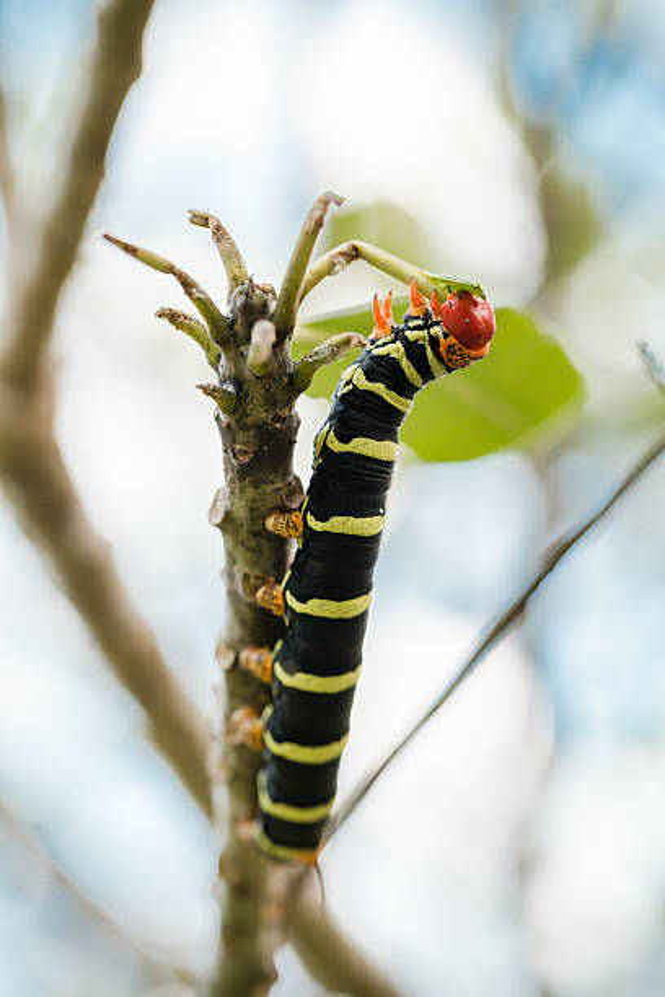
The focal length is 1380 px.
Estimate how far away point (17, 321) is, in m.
0.31
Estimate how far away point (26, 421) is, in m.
0.33
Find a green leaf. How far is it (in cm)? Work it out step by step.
Position in the image: (476, 393)
Endpoints: (294, 351), (581, 403)
Size in the image = √((581 - 294)² + (403 - 351)²) = 292 px
Actual size ≈ 5.8 cm
Depth = focal length · actual size / size in the image = 1380 · 5.8 / 292 = 27.4 cm
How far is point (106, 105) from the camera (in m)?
0.26
